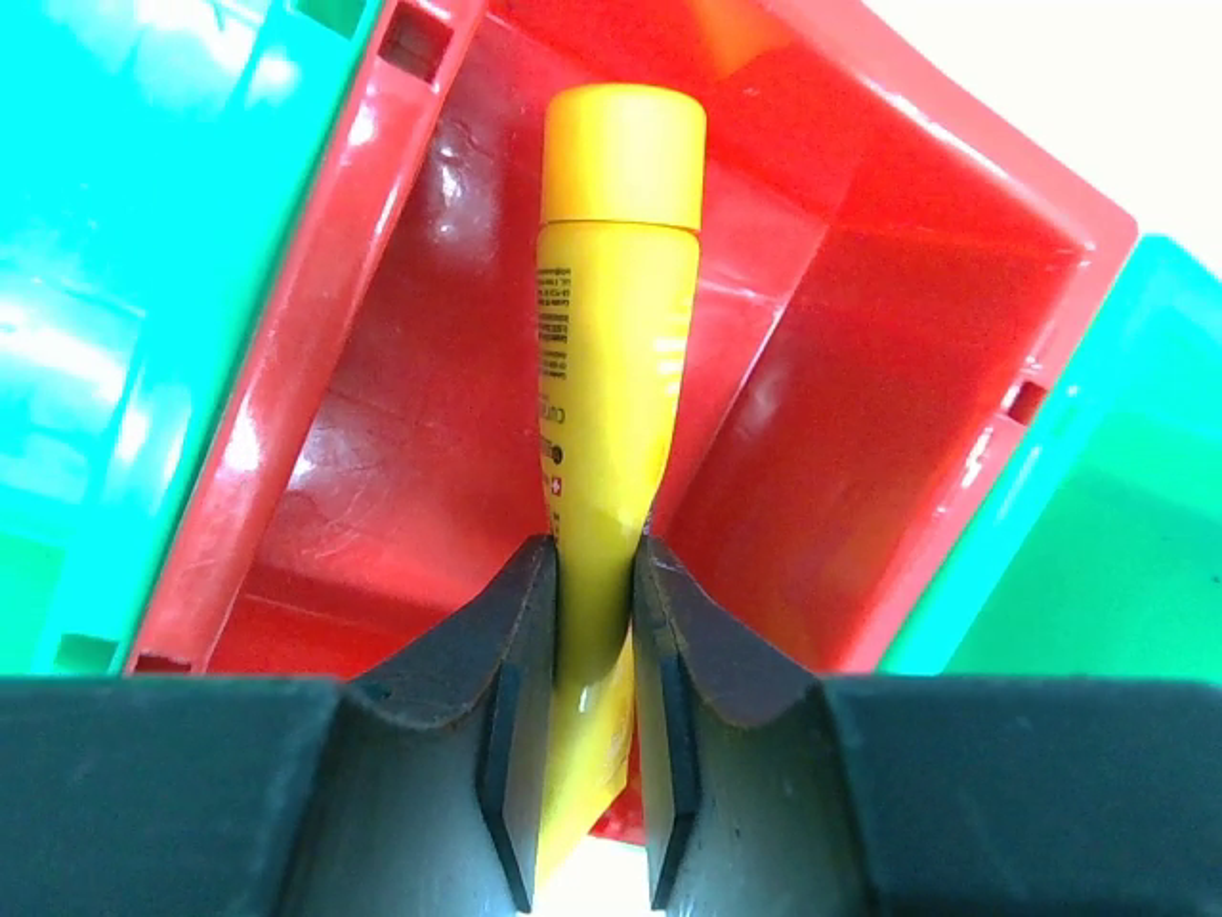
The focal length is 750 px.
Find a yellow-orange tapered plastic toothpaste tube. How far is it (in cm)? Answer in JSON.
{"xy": [621, 144], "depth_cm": 11.2}
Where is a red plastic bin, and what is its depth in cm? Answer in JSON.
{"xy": [905, 268], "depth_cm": 15.1}
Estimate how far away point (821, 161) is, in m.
0.141
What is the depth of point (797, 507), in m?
0.160
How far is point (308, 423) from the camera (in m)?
0.097
